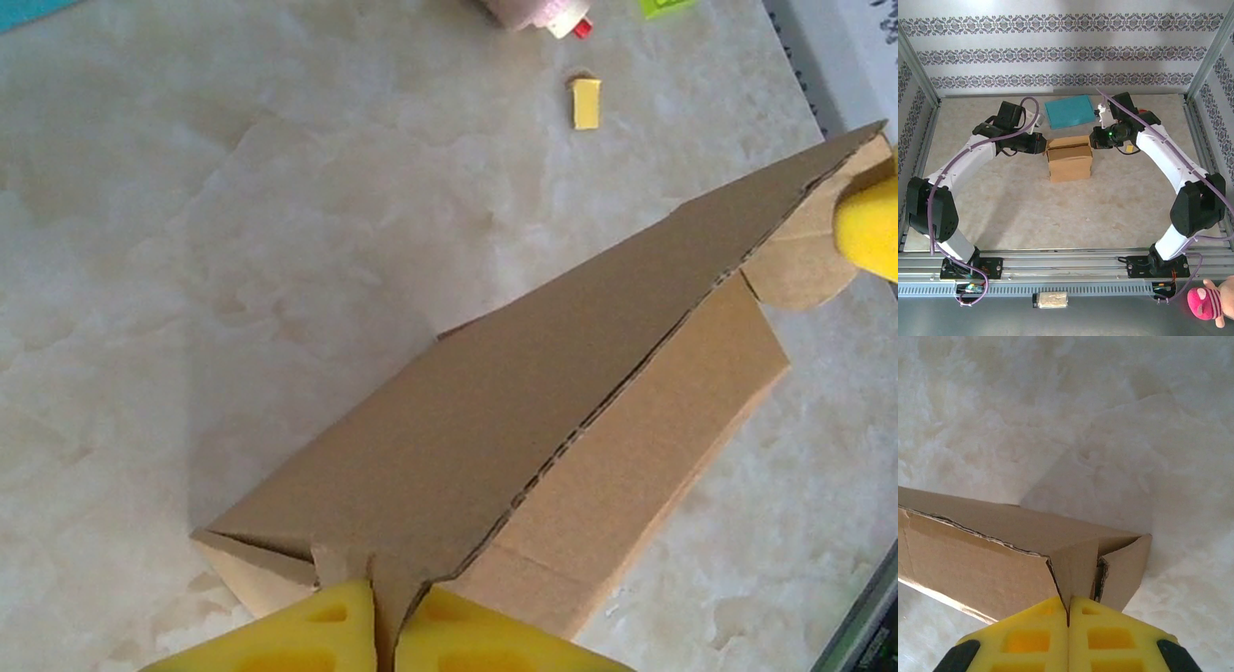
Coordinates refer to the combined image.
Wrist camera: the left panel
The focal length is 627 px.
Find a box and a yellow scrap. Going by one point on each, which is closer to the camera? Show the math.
Box: at (517, 428), depth ≈ 9.9 cm
Yellow scrap: at (585, 102), depth ≈ 38.5 cm
Compare the depths: 9.9 < 38.5
Closer to the camera: box
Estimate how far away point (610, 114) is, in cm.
40.6
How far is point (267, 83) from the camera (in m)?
0.297
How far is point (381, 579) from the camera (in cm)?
8.6
